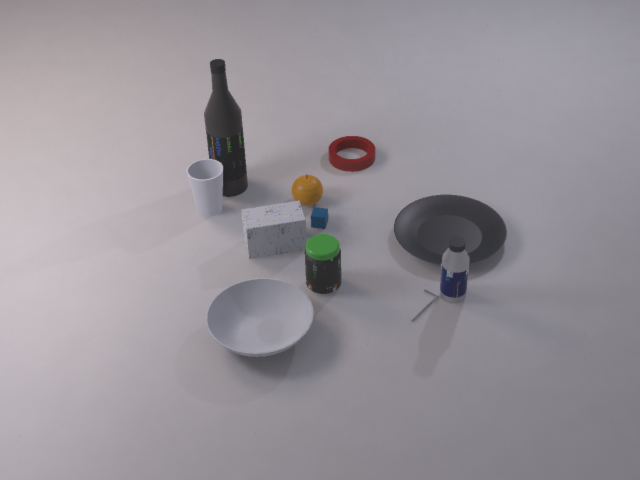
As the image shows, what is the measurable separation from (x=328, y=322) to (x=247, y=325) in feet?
0.483

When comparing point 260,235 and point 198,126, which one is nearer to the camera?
point 260,235

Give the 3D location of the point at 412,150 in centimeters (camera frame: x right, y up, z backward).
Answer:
(20.7, 20.0, -218.8)

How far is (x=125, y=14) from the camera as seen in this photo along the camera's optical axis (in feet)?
8.943

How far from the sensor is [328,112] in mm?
2316

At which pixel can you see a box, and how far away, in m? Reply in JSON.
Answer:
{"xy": [274, 229], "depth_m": 1.884}

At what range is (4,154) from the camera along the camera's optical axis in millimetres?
2216

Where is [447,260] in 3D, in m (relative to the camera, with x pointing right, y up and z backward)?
(0.229, -0.037, -1.756)

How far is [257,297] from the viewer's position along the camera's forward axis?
5.931ft

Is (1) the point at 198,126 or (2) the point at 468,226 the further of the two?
(1) the point at 198,126

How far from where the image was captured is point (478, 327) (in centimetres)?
176.0

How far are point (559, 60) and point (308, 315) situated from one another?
1.127m

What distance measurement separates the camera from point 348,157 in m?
2.174

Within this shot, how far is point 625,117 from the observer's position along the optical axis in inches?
89.31

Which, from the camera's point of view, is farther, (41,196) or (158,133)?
(158,133)

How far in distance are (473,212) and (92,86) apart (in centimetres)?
103.5

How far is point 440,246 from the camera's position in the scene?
1.928 metres

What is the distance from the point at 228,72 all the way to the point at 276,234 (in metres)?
0.724

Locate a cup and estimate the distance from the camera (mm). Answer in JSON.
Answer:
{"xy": [206, 186], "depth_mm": 1963}
